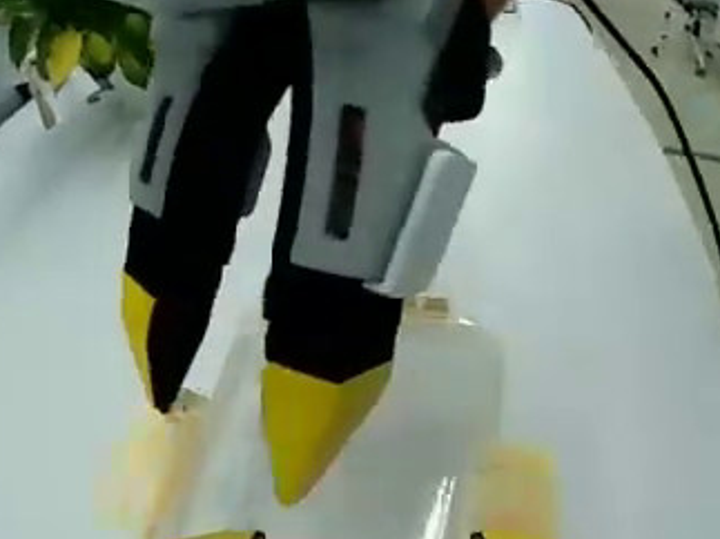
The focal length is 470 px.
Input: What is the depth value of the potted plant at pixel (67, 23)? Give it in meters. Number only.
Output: 0.386
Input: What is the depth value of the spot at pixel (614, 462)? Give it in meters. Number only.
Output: 0.192
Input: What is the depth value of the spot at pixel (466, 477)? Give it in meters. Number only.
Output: 0.202
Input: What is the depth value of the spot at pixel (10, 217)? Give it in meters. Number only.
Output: 0.475
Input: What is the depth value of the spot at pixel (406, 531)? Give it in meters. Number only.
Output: 0.189
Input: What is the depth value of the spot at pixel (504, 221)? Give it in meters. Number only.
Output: 0.316
